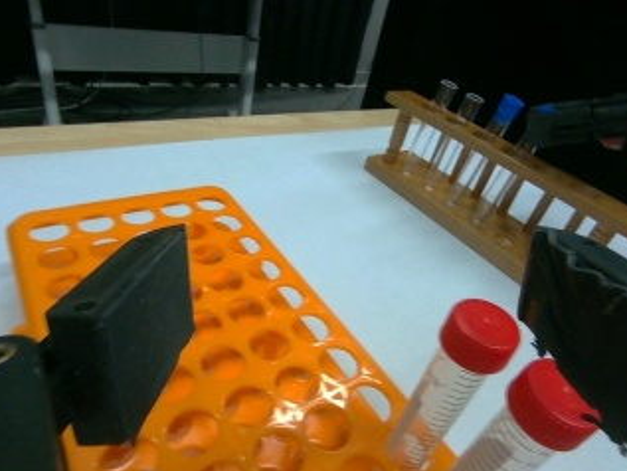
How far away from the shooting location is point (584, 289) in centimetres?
7.5

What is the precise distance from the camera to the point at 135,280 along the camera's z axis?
7.3cm

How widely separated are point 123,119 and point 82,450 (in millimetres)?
1883

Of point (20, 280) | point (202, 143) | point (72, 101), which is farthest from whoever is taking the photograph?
point (72, 101)

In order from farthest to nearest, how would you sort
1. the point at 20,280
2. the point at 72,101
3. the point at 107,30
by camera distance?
the point at 72,101
the point at 107,30
the point at 20,280

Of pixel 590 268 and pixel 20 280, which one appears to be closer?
pixel 590 268

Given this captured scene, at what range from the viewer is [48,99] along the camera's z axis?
4.877ft

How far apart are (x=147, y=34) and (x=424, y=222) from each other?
1.546m

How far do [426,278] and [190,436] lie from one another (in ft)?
0.735

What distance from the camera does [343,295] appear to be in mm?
297

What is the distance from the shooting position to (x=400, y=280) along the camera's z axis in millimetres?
325

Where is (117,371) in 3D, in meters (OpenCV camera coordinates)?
(-0.030, 0.021, 0.066)

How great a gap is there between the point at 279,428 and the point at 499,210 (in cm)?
32.5

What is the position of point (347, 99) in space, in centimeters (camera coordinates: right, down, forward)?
(20.5, -82.3, 260.5)

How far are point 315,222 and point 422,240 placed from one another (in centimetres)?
9.5

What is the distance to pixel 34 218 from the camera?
0.739 ft

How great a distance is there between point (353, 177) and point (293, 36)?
7.090ft

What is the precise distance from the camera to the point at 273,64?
238.0 centimetres

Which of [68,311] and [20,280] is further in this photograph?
[20,280]

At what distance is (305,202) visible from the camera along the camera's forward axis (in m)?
0.386

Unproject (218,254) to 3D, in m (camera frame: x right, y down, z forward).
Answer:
(-0.052, 0.010, 0.236)

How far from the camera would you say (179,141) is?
475 mm

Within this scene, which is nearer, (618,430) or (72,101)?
(618,430)
